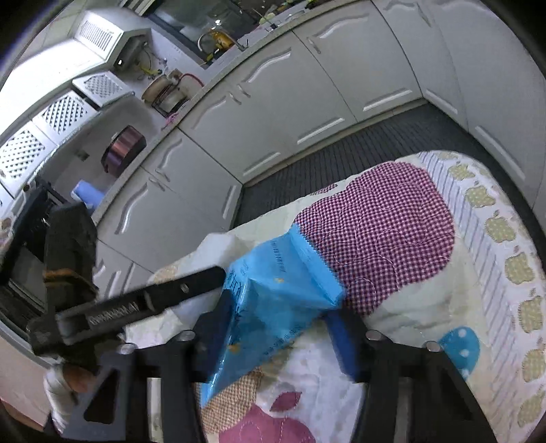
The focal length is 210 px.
Input: How far off is the spot at pixel (246, 73) from whoever took this picture?
Output: Roughly 0.838m.
Input: Report the point-to-point distance between the spot at pixel (297, 177) and the spot at pixel (320, 328).
Output: About 1.158m.
Input: From this vantage point, how far off is the spot at pixel (320, 328)?
Output: Looks like 0.119m.
Input: How much distance separates the camera from the spot at pixel (346, 157)?
Output: The spot at pixel (346, 157) sits about 1.001m away.
Input: What's the z-distance of the spot at pixel (297, 177) from the camera?
Output: Close to 1.187m.
Input: camera to the spot at pixel (405, 100) distance pls
Output: Estimated at 0.814m.
